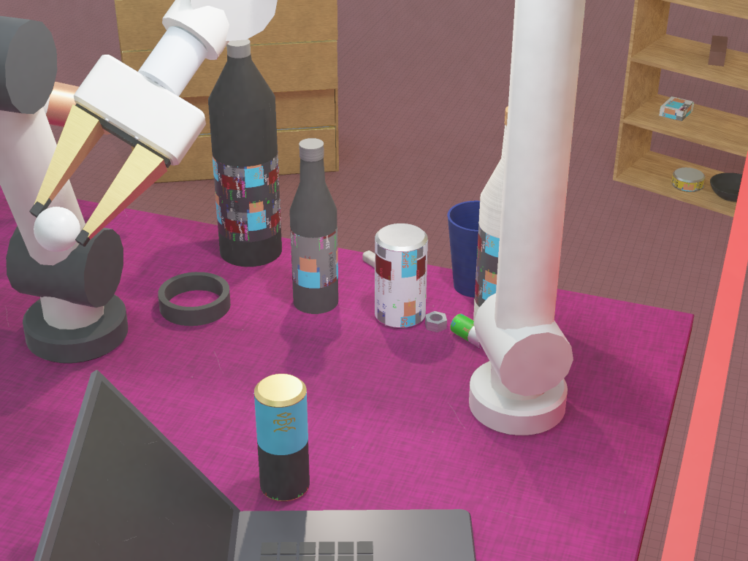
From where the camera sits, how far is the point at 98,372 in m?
1.140

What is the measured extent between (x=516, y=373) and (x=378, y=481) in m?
0.191

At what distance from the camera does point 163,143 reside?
3.777 feet

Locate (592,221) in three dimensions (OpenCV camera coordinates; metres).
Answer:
(0.564, -0.152, 3.096)

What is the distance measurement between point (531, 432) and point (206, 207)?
194.0 cm

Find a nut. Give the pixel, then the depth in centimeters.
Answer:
(435,321), 152.8 centimeters

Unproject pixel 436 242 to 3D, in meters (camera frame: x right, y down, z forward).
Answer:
(0.156, -0.094, 3.004)

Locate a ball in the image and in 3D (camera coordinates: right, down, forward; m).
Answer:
(56, 229), at (-0.297, -0.048, 1.124)

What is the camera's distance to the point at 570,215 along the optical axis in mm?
3125

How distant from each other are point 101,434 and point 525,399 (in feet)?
1.626

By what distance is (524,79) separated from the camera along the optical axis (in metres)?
1.159

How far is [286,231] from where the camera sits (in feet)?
10.000

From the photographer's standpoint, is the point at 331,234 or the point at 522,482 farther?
the point at 331,234

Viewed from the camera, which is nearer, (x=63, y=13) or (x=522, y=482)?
(x=522, y=482)

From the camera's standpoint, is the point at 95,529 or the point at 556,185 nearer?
the point at 95,529

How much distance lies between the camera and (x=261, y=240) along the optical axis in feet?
5.406

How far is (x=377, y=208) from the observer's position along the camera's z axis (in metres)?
3.152

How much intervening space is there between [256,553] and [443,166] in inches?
89.22

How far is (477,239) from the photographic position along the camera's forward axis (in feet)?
5.054
